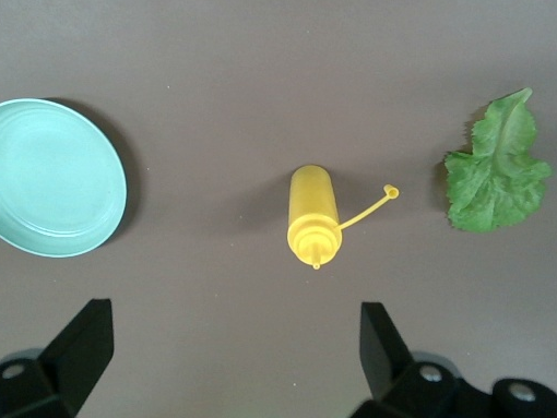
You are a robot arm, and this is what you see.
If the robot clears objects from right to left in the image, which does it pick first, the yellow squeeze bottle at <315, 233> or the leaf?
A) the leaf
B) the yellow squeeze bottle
A)
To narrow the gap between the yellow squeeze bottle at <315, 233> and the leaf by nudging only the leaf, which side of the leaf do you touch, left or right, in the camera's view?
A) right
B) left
A)
